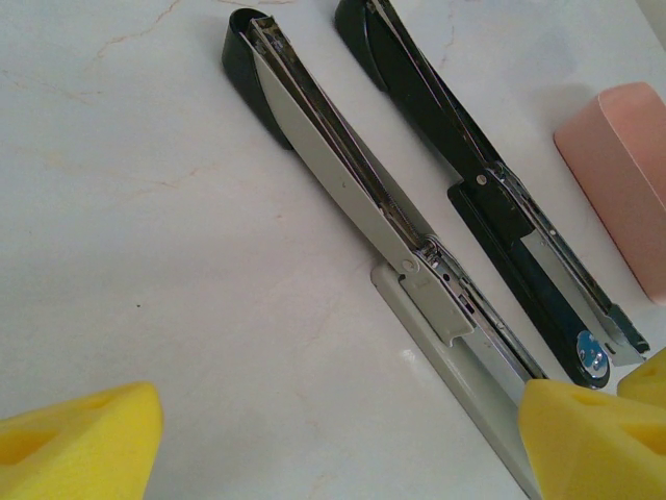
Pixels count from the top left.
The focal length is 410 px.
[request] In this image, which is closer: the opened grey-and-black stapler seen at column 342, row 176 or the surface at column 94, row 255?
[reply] The surface at column 94, row 255.
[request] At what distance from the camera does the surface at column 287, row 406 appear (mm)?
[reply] 161mm.
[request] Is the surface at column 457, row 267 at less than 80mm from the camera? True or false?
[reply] False.
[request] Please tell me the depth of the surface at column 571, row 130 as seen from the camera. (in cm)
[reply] 32.6cm.
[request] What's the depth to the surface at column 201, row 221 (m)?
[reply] 0.172m.
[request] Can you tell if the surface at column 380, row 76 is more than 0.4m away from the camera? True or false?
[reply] False.
